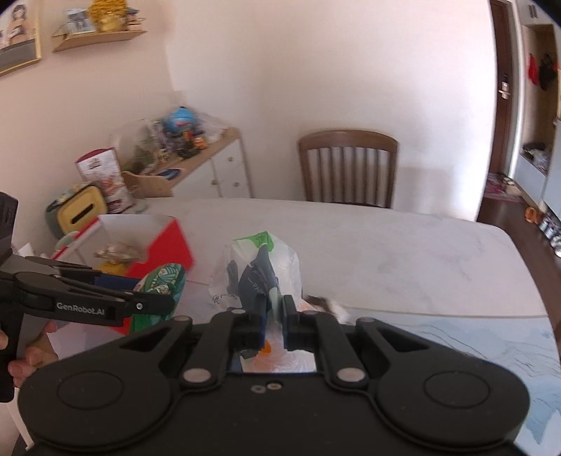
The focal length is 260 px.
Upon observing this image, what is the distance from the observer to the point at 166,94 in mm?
1135

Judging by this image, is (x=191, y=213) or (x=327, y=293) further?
(x=191, y=213)

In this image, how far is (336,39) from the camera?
2.778ft

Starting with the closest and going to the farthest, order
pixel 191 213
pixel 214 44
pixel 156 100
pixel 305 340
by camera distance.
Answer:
pixel 305 340 → pixel 191 213 → pixel 214 44 → pixel 156 100

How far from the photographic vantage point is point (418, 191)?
1.157 metres

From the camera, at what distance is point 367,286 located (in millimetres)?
404

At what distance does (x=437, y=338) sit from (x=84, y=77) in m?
1.297

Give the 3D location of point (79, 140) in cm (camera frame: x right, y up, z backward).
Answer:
(-74.1, 37.6, -72.8)

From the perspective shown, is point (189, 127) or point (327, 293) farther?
point (189, 127)

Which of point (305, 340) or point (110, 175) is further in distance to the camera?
point (110, 175)

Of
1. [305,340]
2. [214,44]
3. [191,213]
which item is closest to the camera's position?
[305,340]

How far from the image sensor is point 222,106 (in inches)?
46.78

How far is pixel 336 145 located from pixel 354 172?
0.162 m

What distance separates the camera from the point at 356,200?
1.220 meters

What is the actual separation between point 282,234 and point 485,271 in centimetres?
42.5

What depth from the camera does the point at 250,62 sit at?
1.009m

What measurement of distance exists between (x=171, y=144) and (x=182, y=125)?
0.365 feet

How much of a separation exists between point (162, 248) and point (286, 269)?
1.091 feet

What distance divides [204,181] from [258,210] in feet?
1.529

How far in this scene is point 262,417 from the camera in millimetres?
44

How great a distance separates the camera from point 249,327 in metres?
0.095

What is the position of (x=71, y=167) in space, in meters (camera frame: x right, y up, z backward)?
(-0.753, 0.269, -0.720)

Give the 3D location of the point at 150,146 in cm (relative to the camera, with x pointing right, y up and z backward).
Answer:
(-53.8, 40.0, -98.2)
